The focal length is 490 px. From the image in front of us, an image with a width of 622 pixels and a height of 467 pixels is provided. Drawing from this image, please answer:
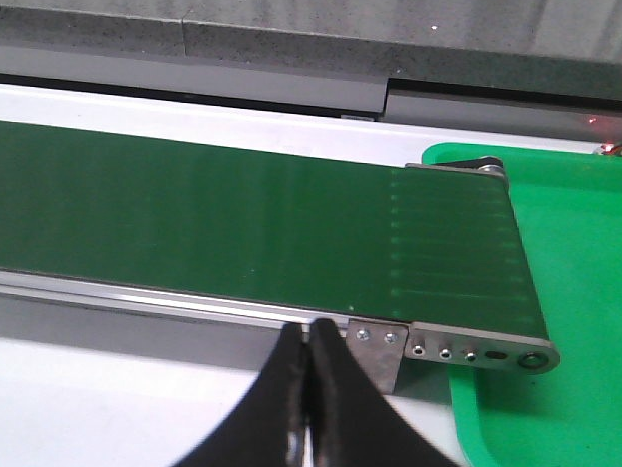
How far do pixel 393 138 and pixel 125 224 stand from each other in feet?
1.039

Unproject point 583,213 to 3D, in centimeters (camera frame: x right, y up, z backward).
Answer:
(24.9, 1.8, -45.6)

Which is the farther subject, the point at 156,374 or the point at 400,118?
the point at 400,118

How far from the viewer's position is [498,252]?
31.7cm

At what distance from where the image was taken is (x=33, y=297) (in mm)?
301

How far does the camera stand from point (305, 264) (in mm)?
301

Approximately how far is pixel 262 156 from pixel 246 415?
12.60 inches

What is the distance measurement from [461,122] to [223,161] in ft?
1.004

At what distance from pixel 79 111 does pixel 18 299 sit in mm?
285

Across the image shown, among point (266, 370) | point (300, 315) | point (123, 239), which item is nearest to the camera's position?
point (266, 370)

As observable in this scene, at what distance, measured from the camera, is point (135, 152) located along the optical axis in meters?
0.377

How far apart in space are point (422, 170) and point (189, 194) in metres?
0.175

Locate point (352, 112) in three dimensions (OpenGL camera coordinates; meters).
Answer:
(0.047, 0.138, -0.561)

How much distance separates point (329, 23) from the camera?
20.60 inches

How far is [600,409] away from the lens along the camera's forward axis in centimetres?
31.3

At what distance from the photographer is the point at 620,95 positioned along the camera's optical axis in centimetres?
50.0

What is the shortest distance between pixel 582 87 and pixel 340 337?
0.507m

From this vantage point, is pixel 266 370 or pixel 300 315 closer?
pixel 266 370

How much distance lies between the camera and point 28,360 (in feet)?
1.049

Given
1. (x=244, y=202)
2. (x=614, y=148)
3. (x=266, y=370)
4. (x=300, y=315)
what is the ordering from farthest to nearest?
(x=614, y=148), (x=244, y=202), (x=300, y=315), (x=266, y=370)

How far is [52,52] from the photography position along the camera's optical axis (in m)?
0.554

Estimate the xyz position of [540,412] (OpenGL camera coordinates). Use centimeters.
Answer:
(14.1, -11.0, -30.9)

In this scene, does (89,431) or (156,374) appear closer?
(89,431)
